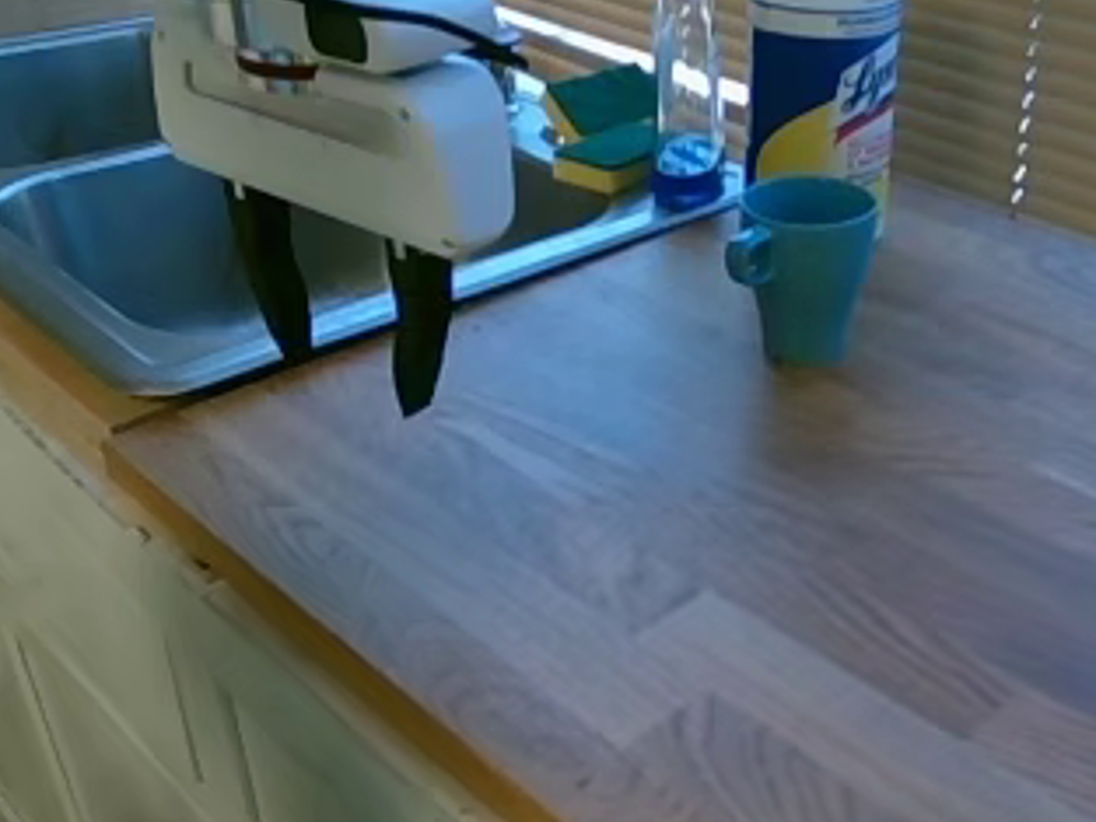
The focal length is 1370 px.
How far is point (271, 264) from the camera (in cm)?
66.3
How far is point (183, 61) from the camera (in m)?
0.622
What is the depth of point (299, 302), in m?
0.685
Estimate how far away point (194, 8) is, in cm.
61.3
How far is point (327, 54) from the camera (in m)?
0.538
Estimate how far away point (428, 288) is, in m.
0.615
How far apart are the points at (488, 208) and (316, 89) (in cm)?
8.9
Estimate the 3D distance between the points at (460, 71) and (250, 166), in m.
0.134
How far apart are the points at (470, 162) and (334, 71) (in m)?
0.064
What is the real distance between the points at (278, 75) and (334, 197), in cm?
5.6
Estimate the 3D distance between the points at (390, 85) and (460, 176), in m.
0.044
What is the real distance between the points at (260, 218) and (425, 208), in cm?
12.8
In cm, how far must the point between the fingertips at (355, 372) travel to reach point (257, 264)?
7.0
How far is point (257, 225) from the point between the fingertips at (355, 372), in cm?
8.3
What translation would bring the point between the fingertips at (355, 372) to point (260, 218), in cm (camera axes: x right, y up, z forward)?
-3.8, 7.2, -2.7
